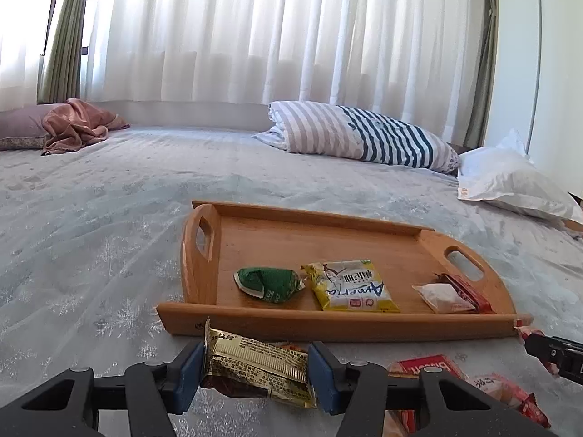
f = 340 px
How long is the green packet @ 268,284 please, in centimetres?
6.0 cm or so.
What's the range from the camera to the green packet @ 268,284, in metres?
Somewhere near 0.285 m.
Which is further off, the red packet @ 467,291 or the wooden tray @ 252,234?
The wooden tray.
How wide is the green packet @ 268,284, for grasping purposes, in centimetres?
Something like 3.0 cm.
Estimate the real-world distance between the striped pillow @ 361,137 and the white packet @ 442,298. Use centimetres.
It comes to 113.8 cm.
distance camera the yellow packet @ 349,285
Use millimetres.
The camera is 307 mm from the yellow packet @ 349,285.
